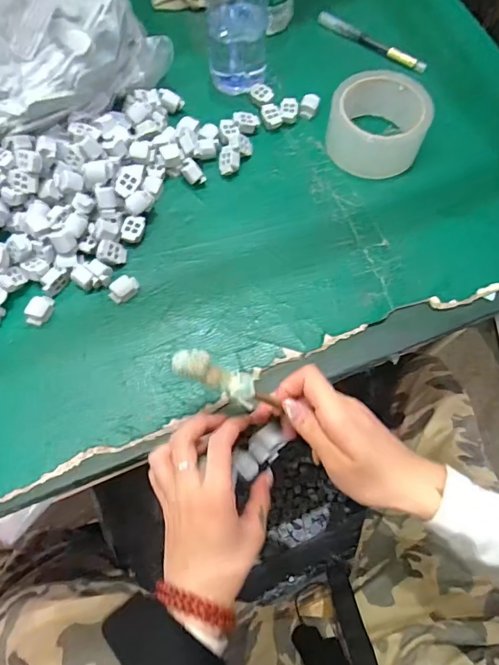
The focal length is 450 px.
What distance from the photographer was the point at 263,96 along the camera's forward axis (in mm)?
492

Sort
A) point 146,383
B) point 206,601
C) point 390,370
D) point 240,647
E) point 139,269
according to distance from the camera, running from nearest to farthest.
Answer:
point 206,601, point 146,383, point 139,269, point 240,647, point 390,370

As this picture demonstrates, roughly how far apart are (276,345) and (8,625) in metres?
0.498

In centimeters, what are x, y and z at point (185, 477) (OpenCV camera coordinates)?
(-4.6, 10.6, 32.7)

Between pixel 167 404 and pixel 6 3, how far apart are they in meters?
0.369

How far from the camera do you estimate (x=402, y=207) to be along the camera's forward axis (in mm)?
457

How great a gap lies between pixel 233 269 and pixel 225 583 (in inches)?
10.19

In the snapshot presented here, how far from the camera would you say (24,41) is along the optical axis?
0.392 meters

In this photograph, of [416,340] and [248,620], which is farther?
[248,620]

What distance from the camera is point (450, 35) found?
1.782 feet

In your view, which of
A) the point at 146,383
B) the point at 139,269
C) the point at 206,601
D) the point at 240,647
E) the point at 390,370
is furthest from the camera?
the point at 390,370

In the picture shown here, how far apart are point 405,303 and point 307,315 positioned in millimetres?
92

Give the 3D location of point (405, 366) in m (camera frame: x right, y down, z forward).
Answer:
(0.257, 0.056, 0.742)

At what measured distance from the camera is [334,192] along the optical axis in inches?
18.14

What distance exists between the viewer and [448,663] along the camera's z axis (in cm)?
42.2

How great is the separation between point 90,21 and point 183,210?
184mm

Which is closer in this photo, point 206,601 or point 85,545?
point 206,601

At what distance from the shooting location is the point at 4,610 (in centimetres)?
56.9

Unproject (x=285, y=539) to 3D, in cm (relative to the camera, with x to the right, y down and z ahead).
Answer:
(8.3, 48.0, 104.1)

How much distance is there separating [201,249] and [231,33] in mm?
254

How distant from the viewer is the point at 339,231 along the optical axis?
44.4cm

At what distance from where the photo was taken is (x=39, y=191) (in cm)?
42.5

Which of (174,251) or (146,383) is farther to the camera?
(174,251)
